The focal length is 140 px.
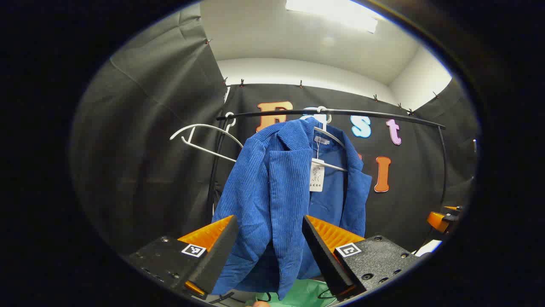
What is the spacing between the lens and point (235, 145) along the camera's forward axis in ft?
3.357

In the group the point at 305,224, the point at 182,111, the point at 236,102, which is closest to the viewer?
the point at 305,224

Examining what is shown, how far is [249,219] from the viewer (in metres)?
0.181

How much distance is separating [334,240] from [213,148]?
3.549 ft

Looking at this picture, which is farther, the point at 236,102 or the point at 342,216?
the point at 236,102

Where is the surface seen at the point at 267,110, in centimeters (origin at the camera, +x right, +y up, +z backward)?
(-3.6, 41.4, -103.4)

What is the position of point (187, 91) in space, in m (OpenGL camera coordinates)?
(-0.470, 0.414, -0.571)

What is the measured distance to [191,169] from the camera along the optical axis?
74.8 cm

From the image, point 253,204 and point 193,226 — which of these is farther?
point 193,226

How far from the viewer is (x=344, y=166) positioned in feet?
1.180

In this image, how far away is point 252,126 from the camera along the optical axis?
100.9cm

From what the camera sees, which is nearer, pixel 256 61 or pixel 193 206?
pixel 193 206

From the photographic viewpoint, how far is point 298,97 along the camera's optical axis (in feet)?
3.433

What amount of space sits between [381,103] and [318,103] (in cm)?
75.8

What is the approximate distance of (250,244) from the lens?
0.170 m

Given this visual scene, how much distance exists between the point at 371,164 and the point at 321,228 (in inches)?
40.10

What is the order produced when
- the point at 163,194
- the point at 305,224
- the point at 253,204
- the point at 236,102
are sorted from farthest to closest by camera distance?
the point at 236,102 → the point at 163,194 → the point at 253,204 → the point at 305,224

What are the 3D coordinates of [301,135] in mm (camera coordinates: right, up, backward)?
(60, 48, -272)

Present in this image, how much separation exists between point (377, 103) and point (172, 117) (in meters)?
1.663

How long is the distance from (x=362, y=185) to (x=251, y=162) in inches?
11.53

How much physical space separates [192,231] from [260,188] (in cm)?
84.3

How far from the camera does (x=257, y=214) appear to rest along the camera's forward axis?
0.199m

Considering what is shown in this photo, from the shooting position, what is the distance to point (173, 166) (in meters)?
0.574
